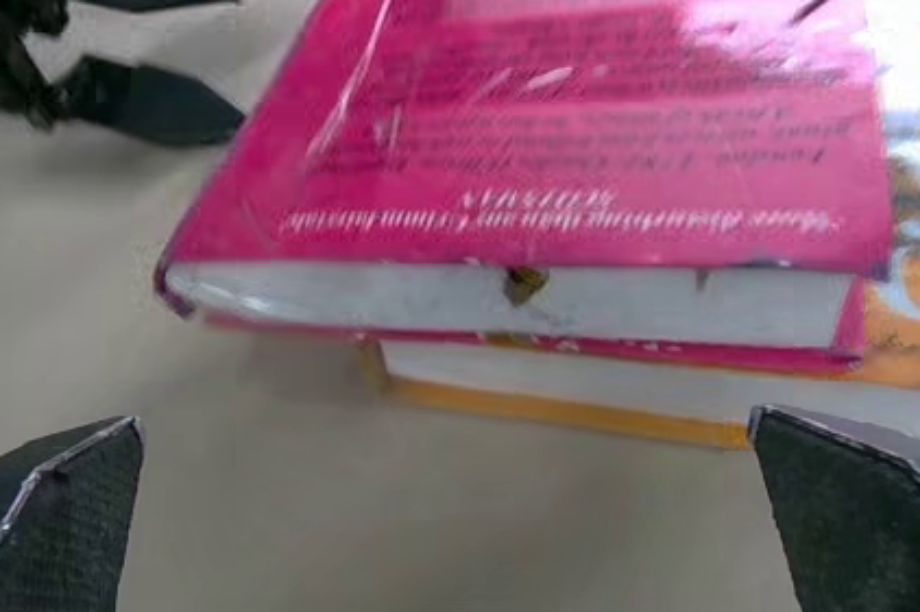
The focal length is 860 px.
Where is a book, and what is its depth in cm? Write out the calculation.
Position in the image: (572, 105)
Endpoints: (286, 64), (874, 89)
Size in pixels = sqrt((874 - 286)^2 + (89 - 64)^2) = 589 px
Physical size ≈ 14.8 cm
Depth = focal length * physical size / size in pixels = 860 * 14.8 / 589 = 21.6 cm
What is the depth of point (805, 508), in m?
0.09
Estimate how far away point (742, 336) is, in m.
0.18
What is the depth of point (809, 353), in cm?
17.8
